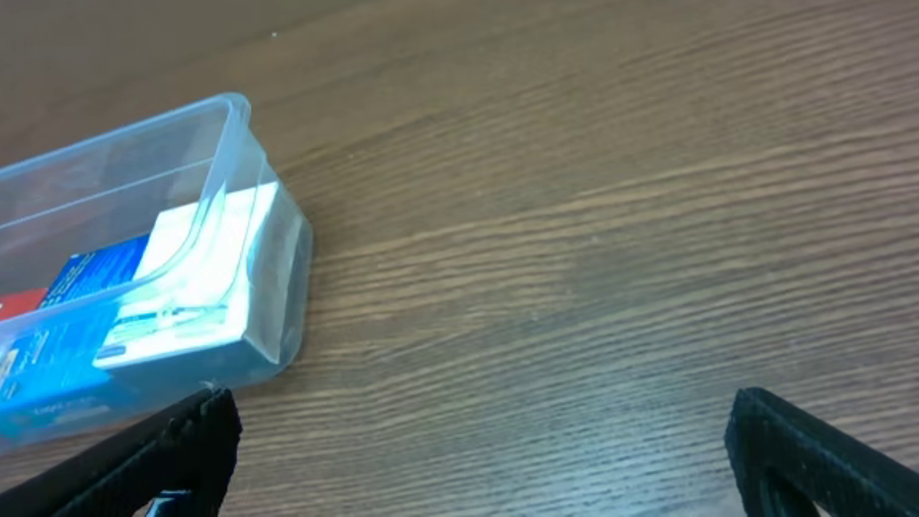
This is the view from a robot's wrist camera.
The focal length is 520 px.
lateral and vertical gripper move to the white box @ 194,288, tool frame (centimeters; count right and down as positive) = (-15, 7)
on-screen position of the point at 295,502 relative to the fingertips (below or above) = below
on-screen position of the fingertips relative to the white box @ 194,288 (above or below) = below
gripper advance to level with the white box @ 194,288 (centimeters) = 16
